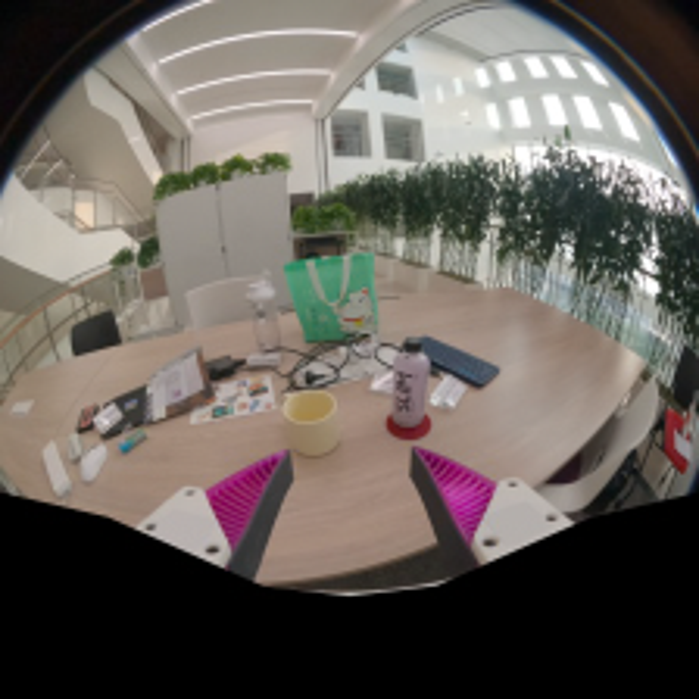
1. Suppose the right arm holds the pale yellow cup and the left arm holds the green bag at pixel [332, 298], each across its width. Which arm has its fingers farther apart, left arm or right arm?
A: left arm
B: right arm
A
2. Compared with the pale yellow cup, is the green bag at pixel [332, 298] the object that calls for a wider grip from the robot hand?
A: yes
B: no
A
